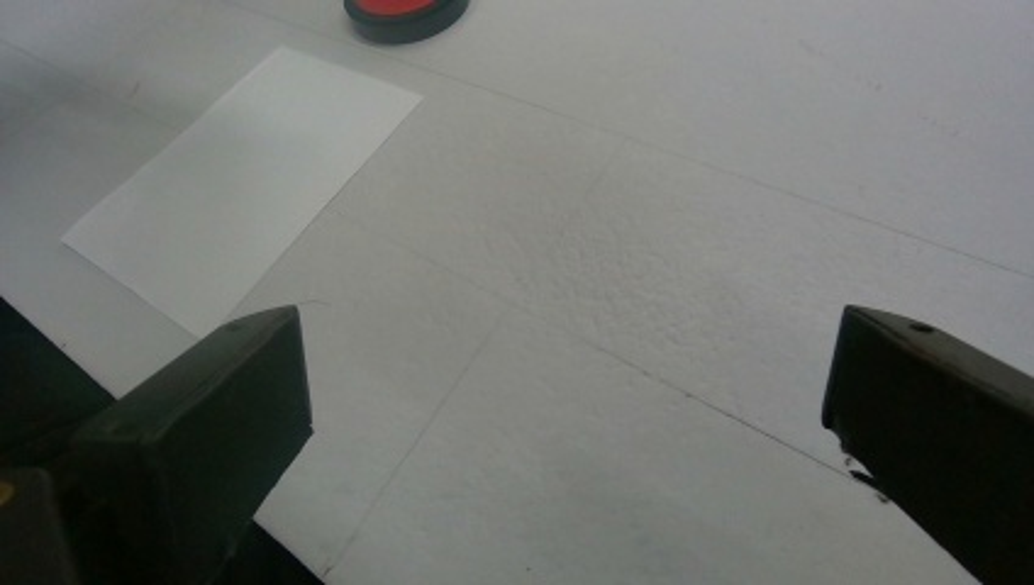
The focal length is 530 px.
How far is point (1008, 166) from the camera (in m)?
0.195
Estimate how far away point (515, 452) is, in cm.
17.1
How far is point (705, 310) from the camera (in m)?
0.185
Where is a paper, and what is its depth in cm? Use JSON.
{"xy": [196, 225], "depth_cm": 23.8}
